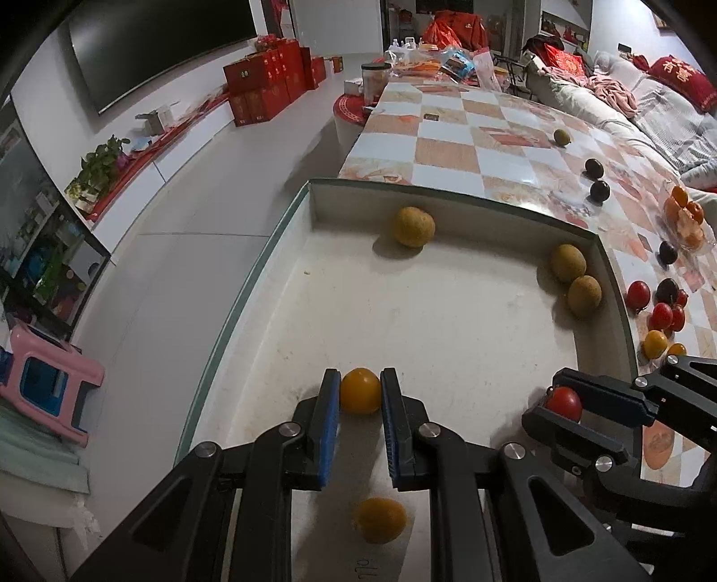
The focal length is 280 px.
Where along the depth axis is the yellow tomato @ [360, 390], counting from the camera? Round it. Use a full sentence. The yellow tomato @ [360, 390] lies at roughly 11 cm from the camera.
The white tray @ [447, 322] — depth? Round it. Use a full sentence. The distance from the camera to the white tray @ [447, 322] is 14 cm.
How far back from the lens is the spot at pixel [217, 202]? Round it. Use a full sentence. Along the camera's viewing axis, the spot at pixel [217, 202] is 114 cm out.
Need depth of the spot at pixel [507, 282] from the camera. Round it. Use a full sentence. The camera sees the spot at pixel [507, 282] at a depth of 15 cm.
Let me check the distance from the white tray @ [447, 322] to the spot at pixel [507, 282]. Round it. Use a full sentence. The estimated distance from the spot at pixel [507, 282] to the white tray @ [447, 322] is 5 cm.
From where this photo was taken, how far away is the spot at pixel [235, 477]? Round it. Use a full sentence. Seen from the camera, the spot at pixel [235, 477] lies at a depth of 6 cm.
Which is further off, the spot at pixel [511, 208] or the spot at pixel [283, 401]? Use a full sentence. Comparing the spot at pixel [283, 401] and the spot at pixel [511, 208], the more distant object is the spot at pixel [511, 208].
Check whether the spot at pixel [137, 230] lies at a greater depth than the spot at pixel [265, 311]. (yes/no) Yes.
